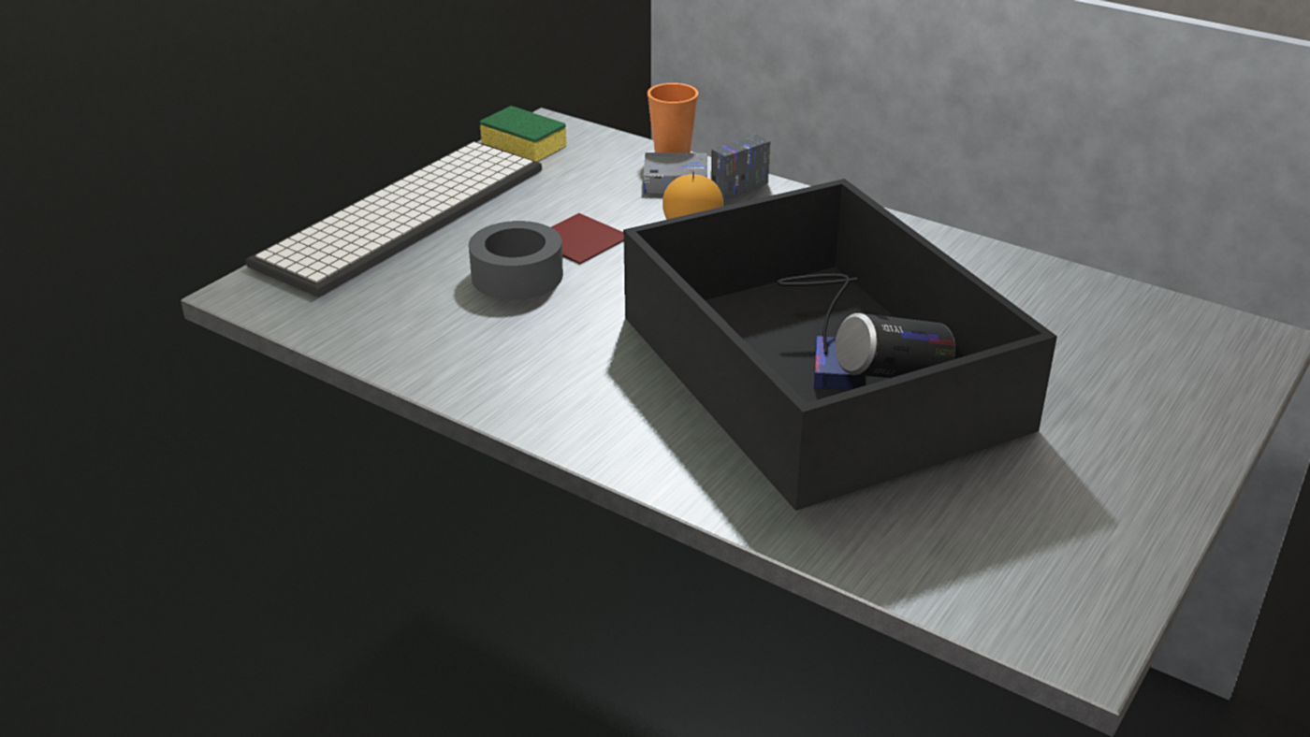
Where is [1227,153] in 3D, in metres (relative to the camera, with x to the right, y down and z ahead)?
(0.795, -0.298, 1.914)

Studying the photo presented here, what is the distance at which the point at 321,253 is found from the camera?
1750mm

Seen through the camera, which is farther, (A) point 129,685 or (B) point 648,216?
(A) point 129,685

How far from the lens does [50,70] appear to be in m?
4.690

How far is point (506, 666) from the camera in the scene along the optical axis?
2.411 meters

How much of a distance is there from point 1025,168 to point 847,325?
2.509 ft

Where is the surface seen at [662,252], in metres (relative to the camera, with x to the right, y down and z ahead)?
(0.009, -0.137, 1.616)

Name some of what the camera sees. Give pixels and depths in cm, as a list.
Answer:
- keyboard (392,218): 183.0 cm

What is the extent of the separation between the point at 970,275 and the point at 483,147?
2.680 ft

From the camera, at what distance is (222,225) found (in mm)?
3763

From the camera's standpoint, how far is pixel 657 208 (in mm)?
1890

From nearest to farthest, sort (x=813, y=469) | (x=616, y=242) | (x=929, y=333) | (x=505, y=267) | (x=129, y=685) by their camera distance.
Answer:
(x=813, y=469) → (x=929, y=333) → (x=505, y=267) → (x=616, y=242) → (x=129, y=685)

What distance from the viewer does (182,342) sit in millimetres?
3276

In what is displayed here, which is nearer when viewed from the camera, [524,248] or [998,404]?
[998,404]

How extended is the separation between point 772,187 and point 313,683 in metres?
1.182

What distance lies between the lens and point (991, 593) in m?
1.259

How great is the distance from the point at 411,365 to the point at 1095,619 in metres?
0.786

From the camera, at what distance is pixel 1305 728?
229.4cm
